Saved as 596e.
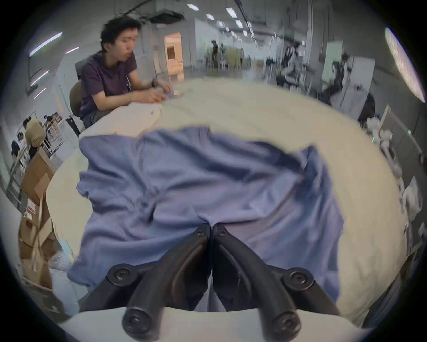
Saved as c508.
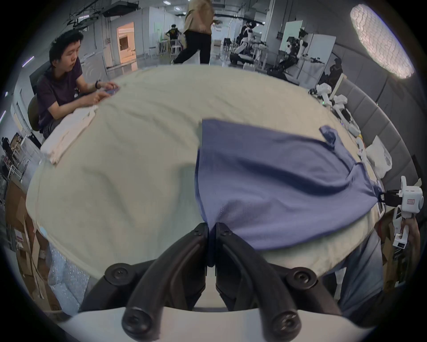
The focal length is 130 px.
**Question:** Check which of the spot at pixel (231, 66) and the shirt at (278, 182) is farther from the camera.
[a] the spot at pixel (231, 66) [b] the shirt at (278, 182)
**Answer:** [a] the spot at pixel (231, 66)

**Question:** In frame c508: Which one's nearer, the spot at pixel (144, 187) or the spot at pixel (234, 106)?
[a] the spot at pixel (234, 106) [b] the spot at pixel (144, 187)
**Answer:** [b] the spot at pixel (144, 187)

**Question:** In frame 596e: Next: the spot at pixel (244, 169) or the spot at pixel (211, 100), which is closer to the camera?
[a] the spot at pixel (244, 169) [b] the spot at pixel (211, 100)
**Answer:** [a] the spot at pixel (244, 169)

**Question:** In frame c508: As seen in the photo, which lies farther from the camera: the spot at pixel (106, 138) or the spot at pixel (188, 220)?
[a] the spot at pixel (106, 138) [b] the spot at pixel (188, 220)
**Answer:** [a] the spot at pixel (106, 138)

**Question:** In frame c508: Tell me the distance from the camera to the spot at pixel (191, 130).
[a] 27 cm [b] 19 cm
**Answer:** [a] 27 cm

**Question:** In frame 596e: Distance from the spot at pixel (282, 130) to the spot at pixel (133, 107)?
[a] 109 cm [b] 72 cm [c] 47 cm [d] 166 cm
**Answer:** [c] 47 cm

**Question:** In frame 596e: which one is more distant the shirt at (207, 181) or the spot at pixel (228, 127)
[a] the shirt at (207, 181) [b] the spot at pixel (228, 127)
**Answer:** [b] the spot at pixel (228, 127)

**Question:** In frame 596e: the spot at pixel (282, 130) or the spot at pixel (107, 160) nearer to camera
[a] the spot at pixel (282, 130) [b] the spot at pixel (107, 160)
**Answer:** [b] the spot at pixel (107, 160)

